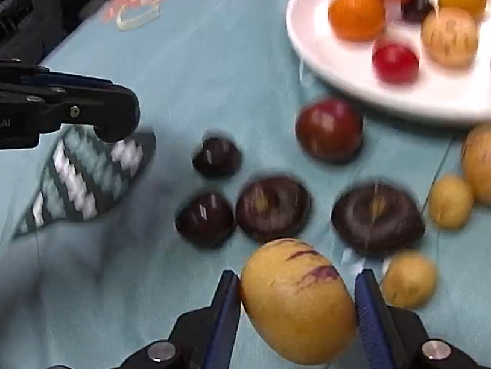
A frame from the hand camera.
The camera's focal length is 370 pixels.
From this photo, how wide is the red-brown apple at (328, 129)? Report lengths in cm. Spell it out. four centimetres
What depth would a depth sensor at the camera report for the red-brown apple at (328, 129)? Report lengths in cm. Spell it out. twenty-one centimetres
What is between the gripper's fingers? A yellow fruit with purple streaks.
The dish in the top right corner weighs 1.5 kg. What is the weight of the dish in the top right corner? The dish weighs 1.5 kg.
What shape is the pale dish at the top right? The pale dish looks round, though part of it is out of view.
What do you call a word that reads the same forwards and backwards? It is called a palindrome.
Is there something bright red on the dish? Yes, there is.
